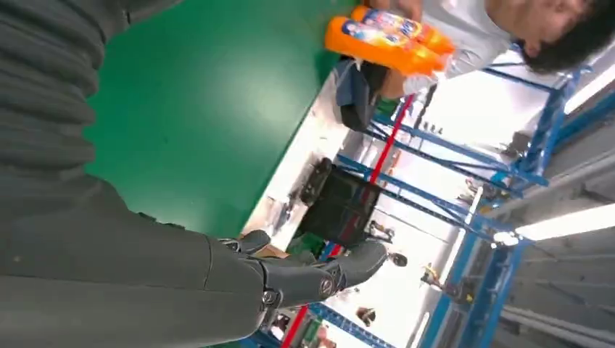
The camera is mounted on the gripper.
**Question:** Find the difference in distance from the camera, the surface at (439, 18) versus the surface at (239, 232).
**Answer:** Around 16.9 cm

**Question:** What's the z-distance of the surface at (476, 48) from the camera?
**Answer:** Around 97.5 cm

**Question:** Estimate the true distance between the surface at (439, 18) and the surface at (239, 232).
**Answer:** Around 88.0 cm

